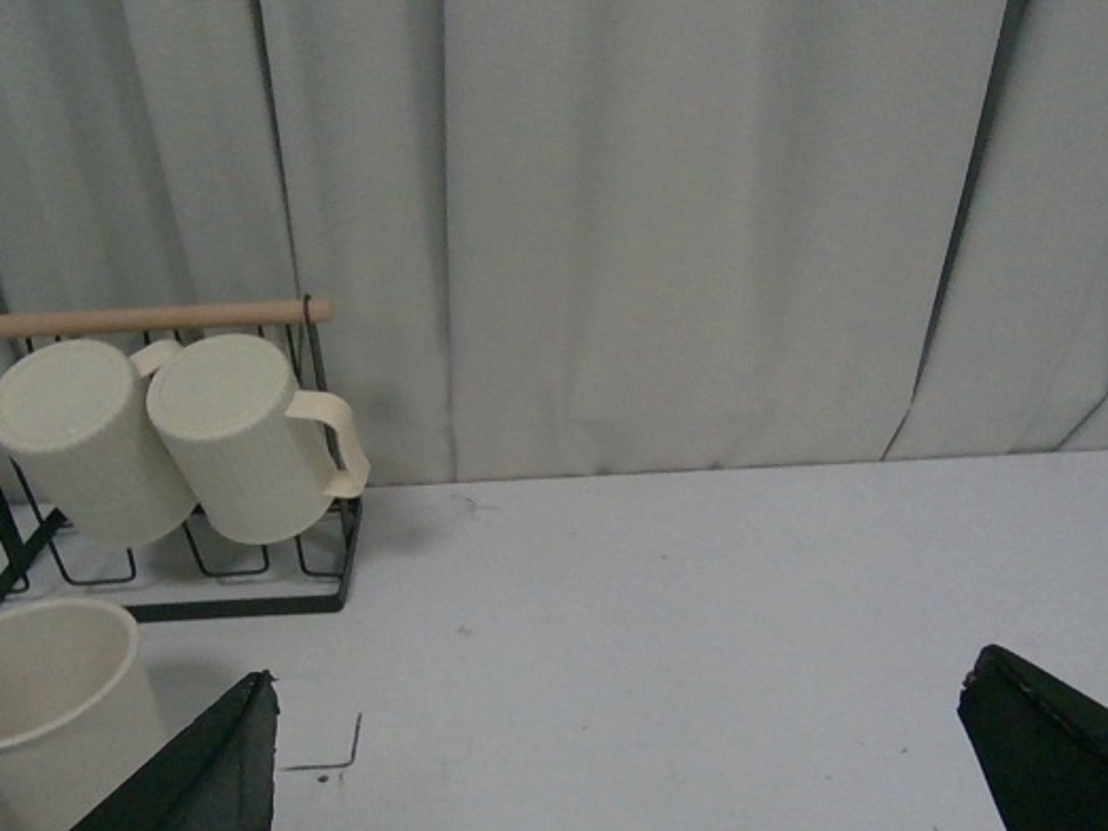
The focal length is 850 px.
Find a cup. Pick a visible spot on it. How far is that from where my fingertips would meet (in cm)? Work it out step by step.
Where the fingertips would meet: at (584, 677), depth ~ 10.0 cm
Cup: at (236, 425), depth ~ 42.3 cm
Forward = object depth - fingertip depth = 42.3 - 10.0 = 32.3 cm
Right of the fingertips ~ -14.9 cm
Down from the fingertips ~ -5.4 cm
Total distance = sqrt(forward**2 + right**2 + down**2) = sqrt(32.3**2 + (-14.9)**2 + (-5.4)**2) = 36.0 cm
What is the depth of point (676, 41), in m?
0.47
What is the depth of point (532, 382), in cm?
59.4
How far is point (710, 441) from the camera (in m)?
0.64
